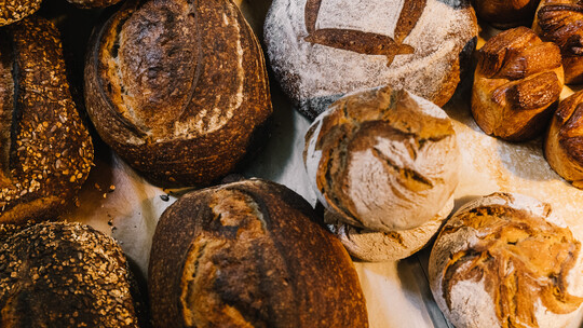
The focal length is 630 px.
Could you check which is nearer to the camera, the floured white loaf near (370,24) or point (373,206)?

point (373,206)

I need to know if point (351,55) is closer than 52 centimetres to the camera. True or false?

false

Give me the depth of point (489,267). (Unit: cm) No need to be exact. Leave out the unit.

60

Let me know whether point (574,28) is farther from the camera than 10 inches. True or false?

true

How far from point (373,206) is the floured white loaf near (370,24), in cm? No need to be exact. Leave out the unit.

21

